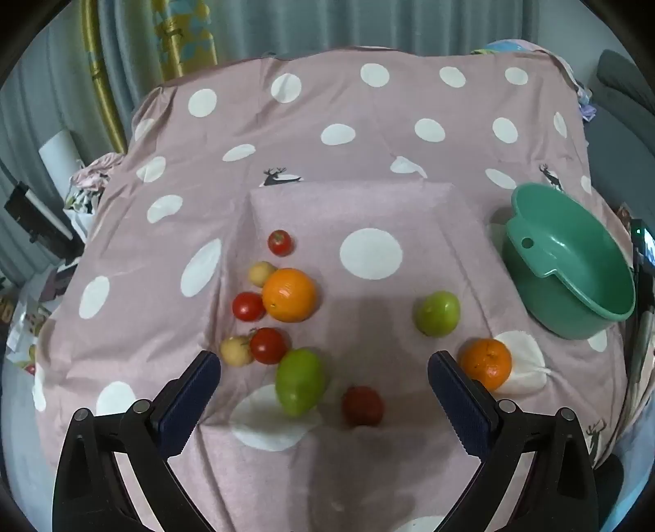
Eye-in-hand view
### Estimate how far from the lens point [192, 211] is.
33.4 cm

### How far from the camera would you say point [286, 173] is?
37.7 cm

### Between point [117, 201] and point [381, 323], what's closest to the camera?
Point [381, 323]

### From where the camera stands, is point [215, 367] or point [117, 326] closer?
Point [215, 367]

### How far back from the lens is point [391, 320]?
22.0 cm

